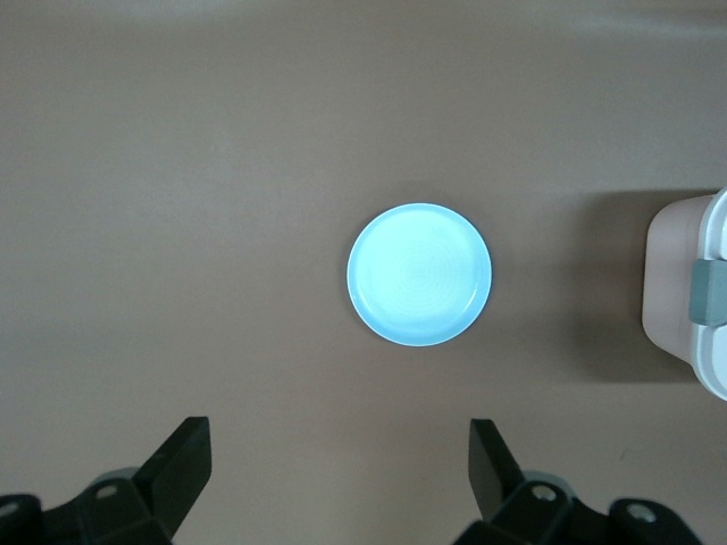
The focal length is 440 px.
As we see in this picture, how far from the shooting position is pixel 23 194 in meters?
0.583

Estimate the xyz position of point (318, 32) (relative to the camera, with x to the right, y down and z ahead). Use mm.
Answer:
(-61, -311, 554)

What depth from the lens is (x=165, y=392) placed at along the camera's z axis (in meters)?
0.610

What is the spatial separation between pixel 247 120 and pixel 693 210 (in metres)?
0.535

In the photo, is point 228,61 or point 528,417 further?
point 528,417

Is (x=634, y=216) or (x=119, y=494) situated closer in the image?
(x=119, y=494)

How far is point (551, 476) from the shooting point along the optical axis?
2.008 feet

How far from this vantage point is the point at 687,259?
468 millimetres

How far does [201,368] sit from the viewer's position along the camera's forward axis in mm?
605

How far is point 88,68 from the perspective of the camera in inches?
22.22

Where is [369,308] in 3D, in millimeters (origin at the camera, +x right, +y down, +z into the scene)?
(3, 41, 585)

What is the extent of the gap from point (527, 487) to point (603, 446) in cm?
60.3

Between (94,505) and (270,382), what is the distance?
0.519 m

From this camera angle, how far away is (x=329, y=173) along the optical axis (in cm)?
57.3

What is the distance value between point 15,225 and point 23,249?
3.3cm

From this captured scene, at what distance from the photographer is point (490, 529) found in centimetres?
8.6

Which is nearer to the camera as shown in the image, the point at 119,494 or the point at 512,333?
the point at 119,494

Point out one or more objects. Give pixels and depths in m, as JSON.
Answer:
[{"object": "light blue plate", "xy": [419, 275], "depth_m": 0.581}]
